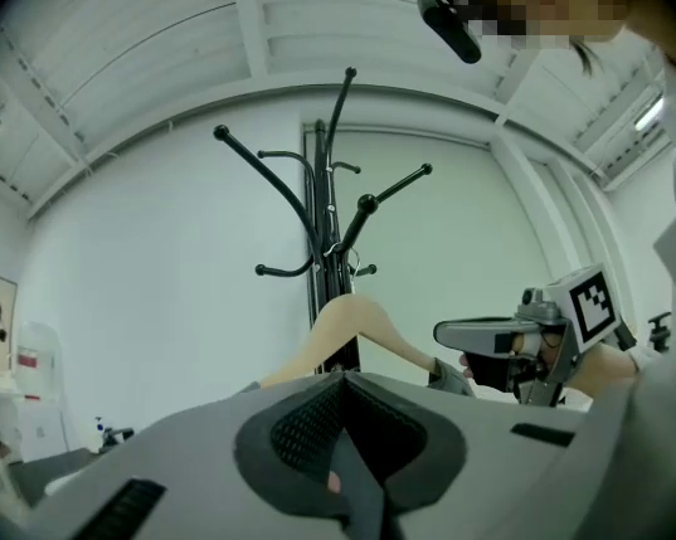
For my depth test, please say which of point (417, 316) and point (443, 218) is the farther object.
point (443, 218)
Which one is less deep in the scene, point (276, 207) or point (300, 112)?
point (276, 207)
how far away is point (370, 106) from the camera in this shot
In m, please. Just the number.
1.078
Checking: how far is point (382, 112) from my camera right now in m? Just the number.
1.122
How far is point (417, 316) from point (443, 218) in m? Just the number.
0.593
